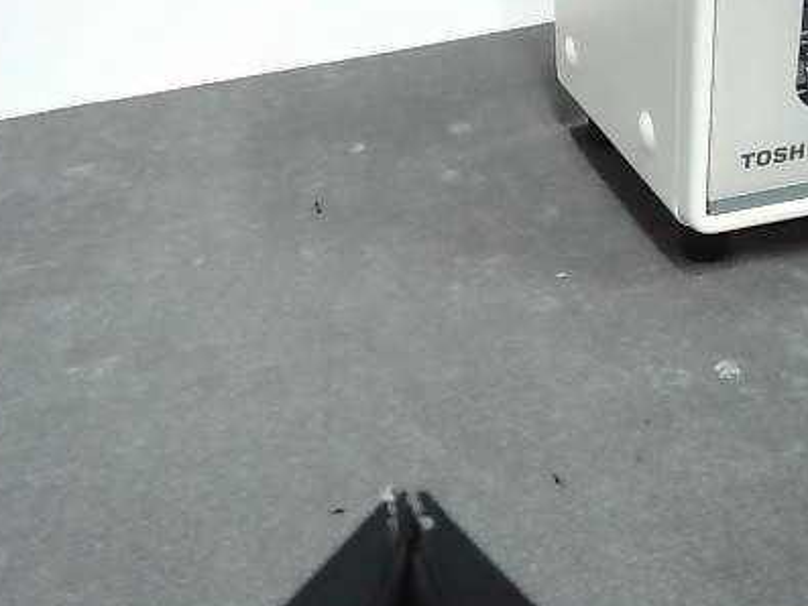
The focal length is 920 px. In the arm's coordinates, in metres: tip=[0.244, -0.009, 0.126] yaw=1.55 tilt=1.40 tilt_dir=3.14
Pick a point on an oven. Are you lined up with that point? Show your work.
Oven: pixel (802, 31)
Spot straight below the gripper: below the picture
Gap right in the picture ≈ 0.142 m
Gap up in the picture ≈ 0.251 m
Picture right, in the arm's axes = (cos(yaw), sin(yaw)) = (cos(1.55), sin(1.55)) = (0.021, 1.000)
Picture up, in the arm's axes = (-sin(yaw), cos(yaw)) = (-1.000, 0.021)
Move = gap right × picture right + gap up × picture up = 0.142 × (0.021, 1.000) + 0.251 × (-1.000, 0.021) = (-0.248, 0.147) m
Goal = tip + move = (0.244, -0.009) + (-0.248, 0.147) = (-0.004, 0.138) m
Length of the move = √((-0.248)² + 0.147²) = 0.288 m
Lined up (within 0.02 m)? 0.288 ≥ 0.02, so no
